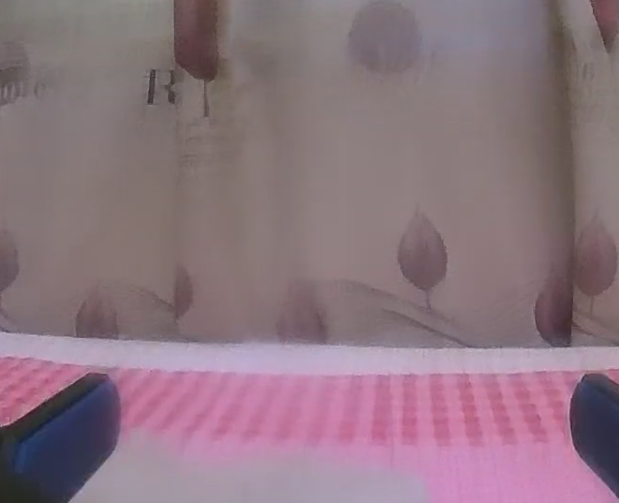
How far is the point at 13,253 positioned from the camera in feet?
2.652

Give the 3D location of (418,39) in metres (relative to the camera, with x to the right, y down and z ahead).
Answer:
(0.112, -0.220, 0.691)

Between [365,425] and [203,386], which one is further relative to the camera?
[203,386]

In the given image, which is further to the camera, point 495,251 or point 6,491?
point 495,251

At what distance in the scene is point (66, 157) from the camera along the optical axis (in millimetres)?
773

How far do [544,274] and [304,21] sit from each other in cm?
37.4

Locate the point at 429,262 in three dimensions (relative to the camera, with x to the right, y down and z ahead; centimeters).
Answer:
(12.8, 1.2, 73.4)

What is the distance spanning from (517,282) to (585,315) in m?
0.083

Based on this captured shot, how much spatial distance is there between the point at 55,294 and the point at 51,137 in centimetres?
19.0

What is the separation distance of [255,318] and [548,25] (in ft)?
1.471

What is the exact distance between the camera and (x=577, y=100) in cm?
63.6

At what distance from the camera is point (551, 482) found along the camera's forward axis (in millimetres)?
431

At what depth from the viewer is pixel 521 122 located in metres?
0.691

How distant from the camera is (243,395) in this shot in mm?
630

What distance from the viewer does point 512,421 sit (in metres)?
0.544

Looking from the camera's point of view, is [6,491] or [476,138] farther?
[476,138]

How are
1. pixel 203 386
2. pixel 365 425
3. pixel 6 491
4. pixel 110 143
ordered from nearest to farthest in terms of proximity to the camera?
pixel 6 491, pixel 365 425, pixel 203 386, pixel 110 143

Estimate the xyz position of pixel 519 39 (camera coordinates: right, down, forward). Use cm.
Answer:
(21.8, -22.0, 67.5)

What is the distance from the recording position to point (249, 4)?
697mm

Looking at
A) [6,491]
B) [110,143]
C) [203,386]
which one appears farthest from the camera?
[110,143]

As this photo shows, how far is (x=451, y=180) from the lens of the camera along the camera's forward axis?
2.342 ft

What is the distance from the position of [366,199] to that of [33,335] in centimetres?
44.3

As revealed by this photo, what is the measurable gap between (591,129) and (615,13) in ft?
0.408
